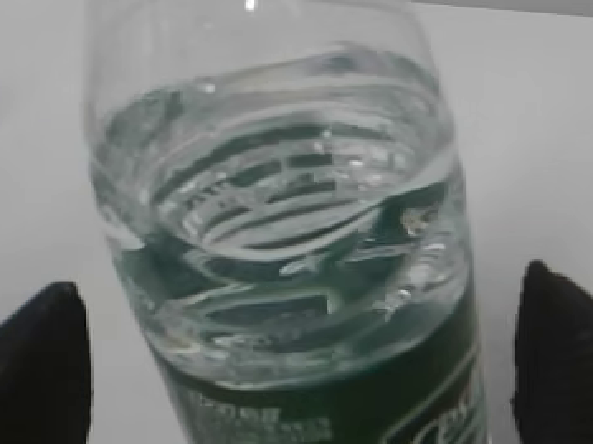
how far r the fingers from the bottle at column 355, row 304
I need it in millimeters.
9 mm

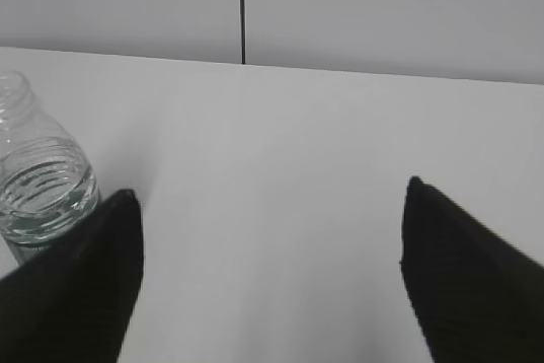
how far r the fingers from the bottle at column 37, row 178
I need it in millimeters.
210 mm

